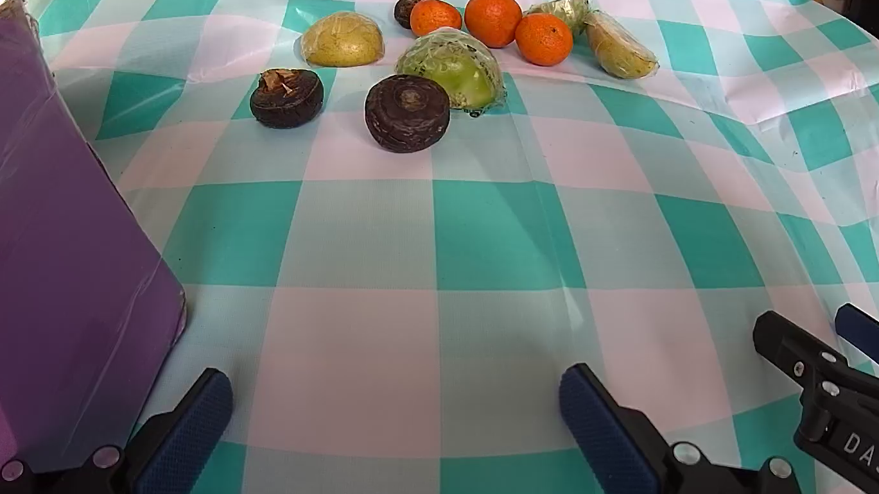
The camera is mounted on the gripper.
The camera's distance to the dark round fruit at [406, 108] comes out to 167mm.
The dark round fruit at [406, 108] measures 38mm across.
